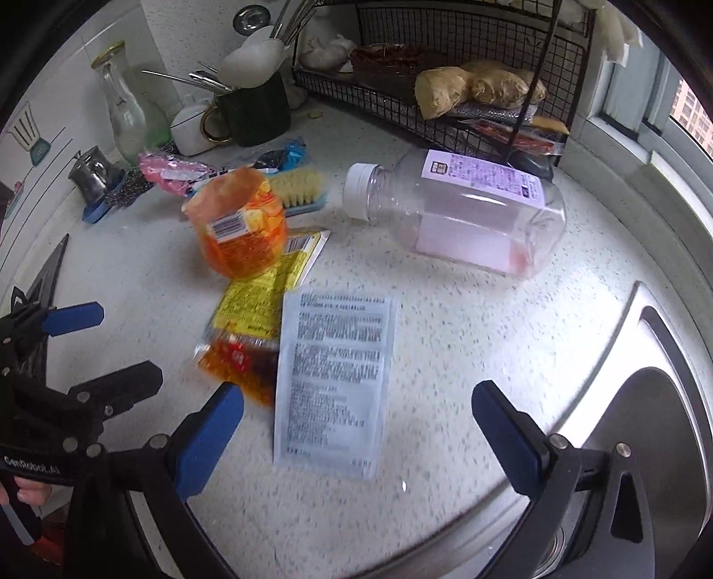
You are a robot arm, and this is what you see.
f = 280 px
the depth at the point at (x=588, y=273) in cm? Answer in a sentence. The camera depth at the point at (x=588, y=273) is 15.6 centimetres.
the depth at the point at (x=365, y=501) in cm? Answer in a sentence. The camera depth at the point at (x=365, y=501) is 10.9 centimetres.
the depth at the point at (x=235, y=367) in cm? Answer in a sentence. The camera depth at the point at (x=235, y=367) is 14.6 centimetres.
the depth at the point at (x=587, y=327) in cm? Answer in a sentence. The camera depth at the point at (x=587, y=327) is 13.8 centimetres.
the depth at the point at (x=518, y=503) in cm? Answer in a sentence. The camera depth at the point at (x=518, y=503) is 9.8 centimetres.
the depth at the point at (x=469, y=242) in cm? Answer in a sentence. The camera depth at the point at (x=469, y=242) is 15.0 centimetres.
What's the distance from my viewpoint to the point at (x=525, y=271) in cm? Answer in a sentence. The point at (x=525, y=271) appears at a camera distance of 15.3 centimetres.
